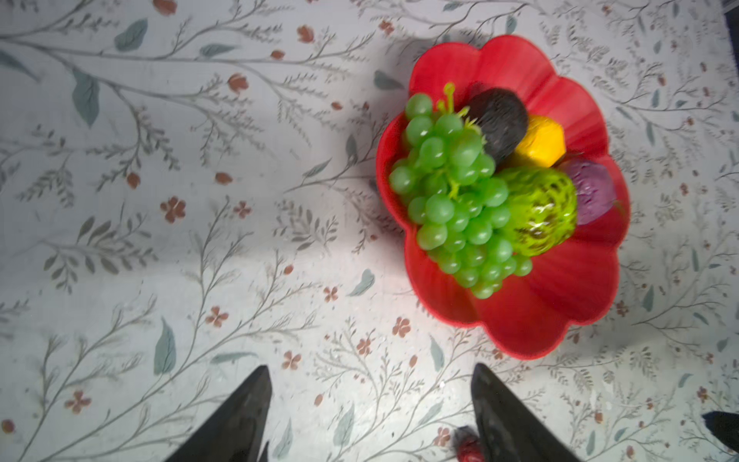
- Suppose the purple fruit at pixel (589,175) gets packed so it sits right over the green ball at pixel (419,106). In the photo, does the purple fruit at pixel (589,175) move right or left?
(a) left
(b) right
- (a)
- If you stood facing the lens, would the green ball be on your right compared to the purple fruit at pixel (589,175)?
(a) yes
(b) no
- (a)
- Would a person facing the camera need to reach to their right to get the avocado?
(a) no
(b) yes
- (a)
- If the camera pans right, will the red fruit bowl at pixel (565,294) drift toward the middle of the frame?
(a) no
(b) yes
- (b)
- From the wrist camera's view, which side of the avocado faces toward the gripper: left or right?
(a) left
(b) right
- (a)
